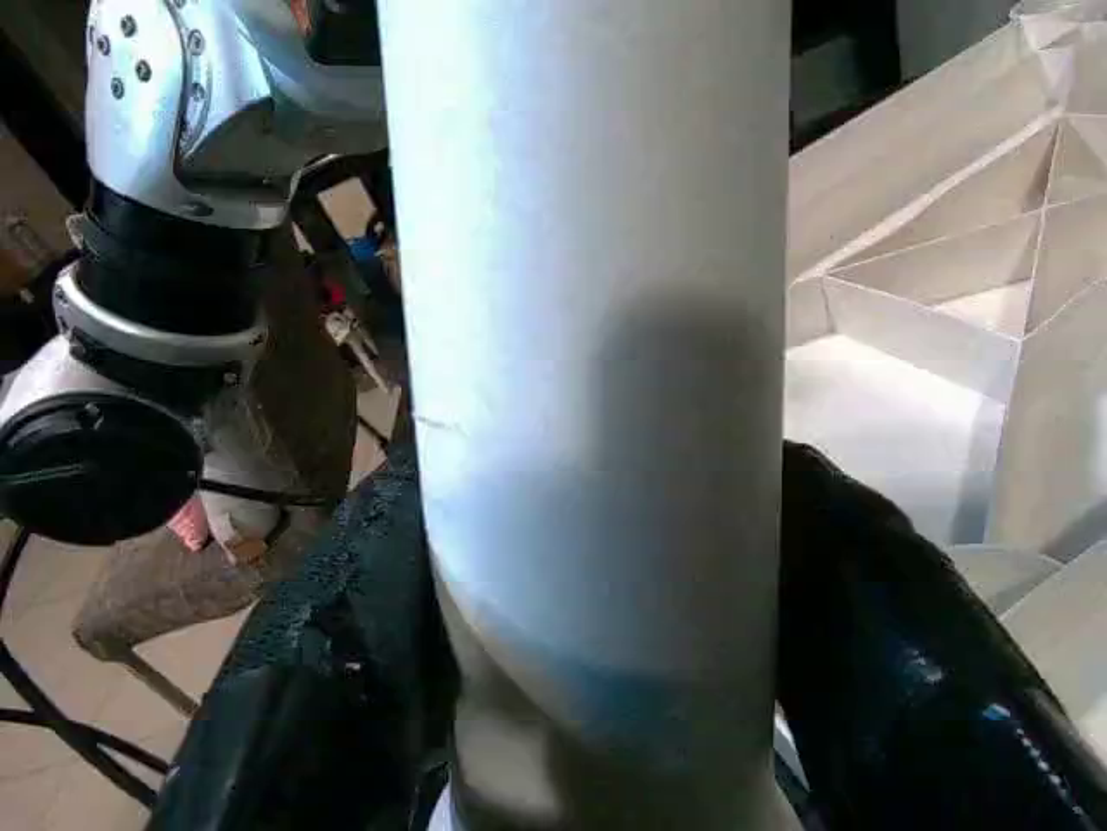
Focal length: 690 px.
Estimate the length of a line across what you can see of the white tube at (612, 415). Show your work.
True size ~ 3.9 cm
Opposite edges: (417, 415), (779, 415)
Size in pixels = 779 - 417 = 362 px
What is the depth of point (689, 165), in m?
0.062
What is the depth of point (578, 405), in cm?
6.5
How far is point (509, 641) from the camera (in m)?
0.073
